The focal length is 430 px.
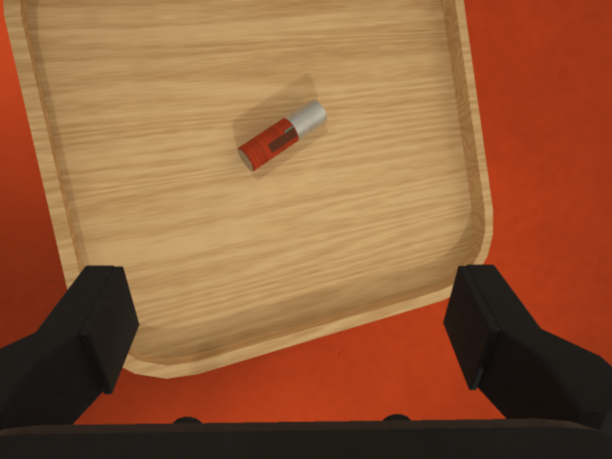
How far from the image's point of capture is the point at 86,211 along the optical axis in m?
0.21

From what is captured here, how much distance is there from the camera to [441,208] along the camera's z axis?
275 mm

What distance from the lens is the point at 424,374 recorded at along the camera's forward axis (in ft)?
0.91

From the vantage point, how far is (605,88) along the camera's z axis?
1.065 feet

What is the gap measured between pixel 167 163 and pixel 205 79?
0.05m

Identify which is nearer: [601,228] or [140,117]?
[140,117]

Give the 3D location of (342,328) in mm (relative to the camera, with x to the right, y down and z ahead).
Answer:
(20, 55, 241)

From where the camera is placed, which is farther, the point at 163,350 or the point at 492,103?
the point at 492,103

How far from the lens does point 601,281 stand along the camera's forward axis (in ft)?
1.08

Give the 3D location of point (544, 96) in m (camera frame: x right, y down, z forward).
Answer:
(0.168, -0.094, 0.305)

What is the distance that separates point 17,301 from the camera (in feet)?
0.66

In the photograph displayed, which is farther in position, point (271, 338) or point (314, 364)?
point (314, 364)

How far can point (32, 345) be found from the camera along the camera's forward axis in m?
0.09

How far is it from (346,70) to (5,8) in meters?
0.17

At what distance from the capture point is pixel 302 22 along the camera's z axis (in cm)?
24.1

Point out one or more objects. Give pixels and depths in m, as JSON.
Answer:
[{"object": "tray", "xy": [284, 225], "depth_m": 0.240}, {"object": "battery", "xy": [282, 135], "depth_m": 0.224}]

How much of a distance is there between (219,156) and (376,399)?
0.17 m

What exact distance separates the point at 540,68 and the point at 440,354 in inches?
8.23
